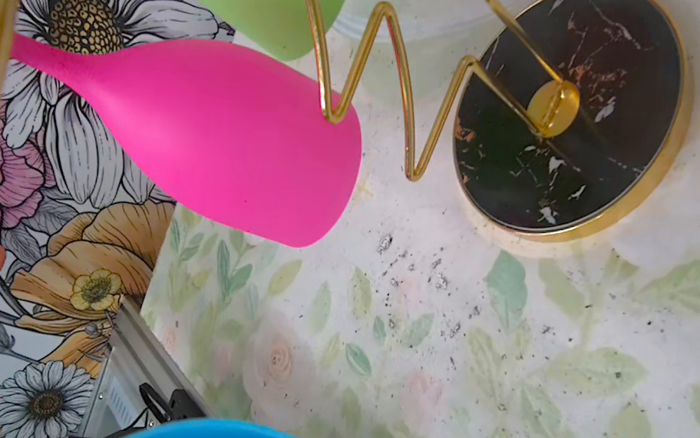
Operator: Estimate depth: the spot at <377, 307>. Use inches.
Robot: Depth: 16.9 in.
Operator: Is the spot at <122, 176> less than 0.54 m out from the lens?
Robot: No.
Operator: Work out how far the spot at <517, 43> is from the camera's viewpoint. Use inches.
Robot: Estimated at 14.5 in.
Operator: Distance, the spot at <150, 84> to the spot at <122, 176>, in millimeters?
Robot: About 539 mm apart.
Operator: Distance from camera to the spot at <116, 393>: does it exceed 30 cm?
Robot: Yes.
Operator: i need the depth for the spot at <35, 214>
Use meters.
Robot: 0.678 m or so.
